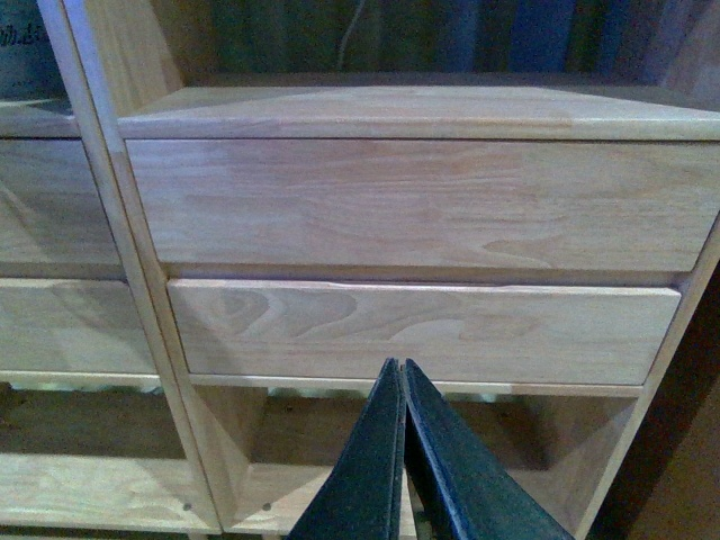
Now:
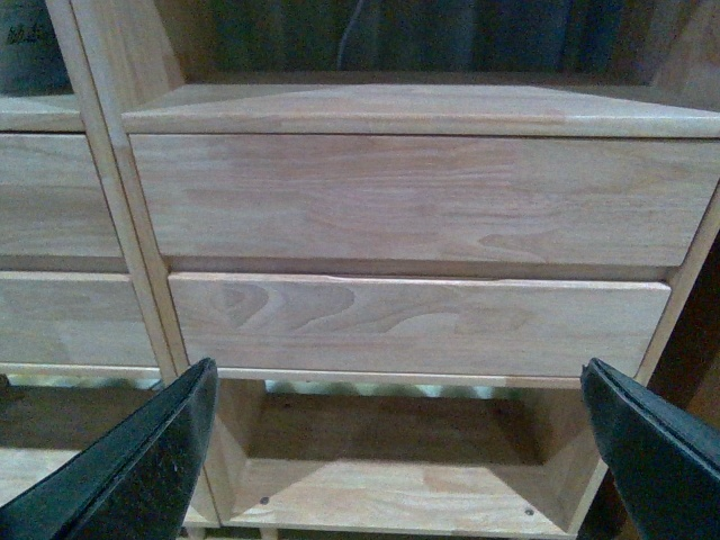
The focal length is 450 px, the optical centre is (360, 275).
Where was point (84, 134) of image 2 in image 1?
[80, 140]
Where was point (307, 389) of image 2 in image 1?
[310, 394]
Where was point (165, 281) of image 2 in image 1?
[164, 288]
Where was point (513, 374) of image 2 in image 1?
[518, 381]
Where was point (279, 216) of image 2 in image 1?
[279, 222]
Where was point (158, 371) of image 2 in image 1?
[157, 379]
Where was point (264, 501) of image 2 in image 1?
[266, 507]
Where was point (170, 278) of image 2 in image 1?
[169, 285]
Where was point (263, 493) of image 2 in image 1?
[266, 499]
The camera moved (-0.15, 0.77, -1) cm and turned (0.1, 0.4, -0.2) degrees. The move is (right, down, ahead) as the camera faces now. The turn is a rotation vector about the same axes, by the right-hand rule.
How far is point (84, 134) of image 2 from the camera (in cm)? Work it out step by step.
Match in image 1: (80, 140)
Lens distortion: small
Corrected for the turn = (80, 140) rotated by (-0.1, -0.4, 0.2) degrees = (76, 139)
Disparity in x = 76 - 84 = -8 px, too small to triangulate
Estimated depth ≈ 42.7 cm
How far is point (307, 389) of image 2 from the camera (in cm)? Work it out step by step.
Match in image 1: (310, 394)
Lens distortion: small
Corrected for the turn = (310, 394) rotated by (-0.1, -0.4, 0.2) degrees = (306, 395)
Disparity in y = 395 - 389 = 6 px, too small to triangulate
Estimated depth ≈ 109.7 cm
